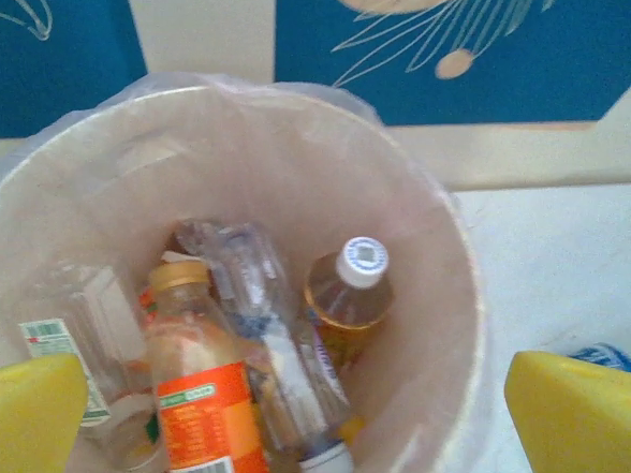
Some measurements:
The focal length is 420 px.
[request] To avoid crossing, the arm entering from the image's right edge should take which object, the orange-labelled bottle @ [197, 390] or the white cap @ [364, 262]?
[reply] The white cap
[request] A caption banner slides in from one edge of the photo. From which edge, top or bottom, must it come to cover the orange-labelled bottle @ [197, 390] before the white cap @ [364, 262]?
[reply] Bottom
[request] Knock the orange-labelled bottle @ [197, 390] into the white cap @ [364, 262]: which way does the white cap @ [364, 262] go on camera, right or left?
[reply] Right
[request] If this picture were rotated 90 degrees counterclockwise, which of the orange-labelled bottle @ [197, 390] or the white cap @ [364, 262] would be further left?
[reply] The white cap
